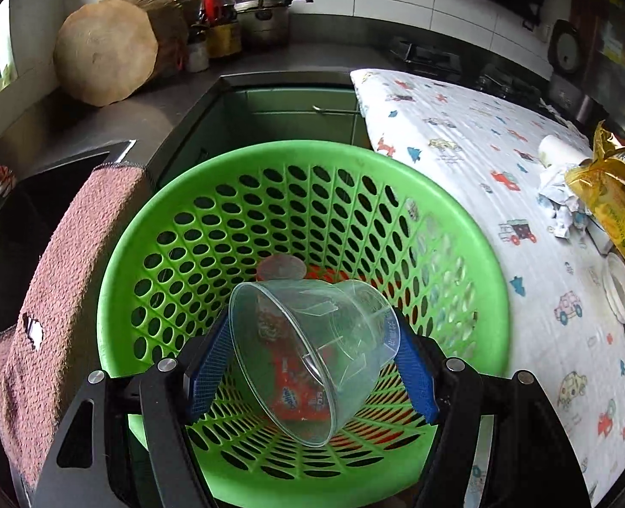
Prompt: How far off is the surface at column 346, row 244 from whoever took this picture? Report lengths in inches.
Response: roughly 11.7 in

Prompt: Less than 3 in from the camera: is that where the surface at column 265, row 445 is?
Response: nope

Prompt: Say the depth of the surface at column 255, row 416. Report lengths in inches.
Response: roughly 8.4 in

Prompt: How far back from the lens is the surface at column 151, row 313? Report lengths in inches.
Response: roughly 6.5 in

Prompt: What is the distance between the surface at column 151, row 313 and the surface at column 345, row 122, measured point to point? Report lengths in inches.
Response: roughly 23.3 in

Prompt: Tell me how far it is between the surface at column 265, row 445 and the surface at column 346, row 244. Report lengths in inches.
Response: roughly 8.7 in

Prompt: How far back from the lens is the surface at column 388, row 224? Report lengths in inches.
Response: roughly 9.7 in

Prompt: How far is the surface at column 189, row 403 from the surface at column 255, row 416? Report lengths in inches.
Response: roughly 7.4 in

